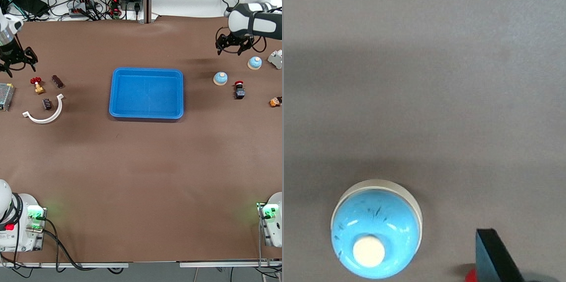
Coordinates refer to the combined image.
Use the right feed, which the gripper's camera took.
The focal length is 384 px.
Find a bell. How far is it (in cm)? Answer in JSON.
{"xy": [374, 231], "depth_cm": 23.7}
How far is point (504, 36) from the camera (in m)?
0.25
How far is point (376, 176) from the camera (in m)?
0.27
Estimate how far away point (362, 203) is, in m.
0.25
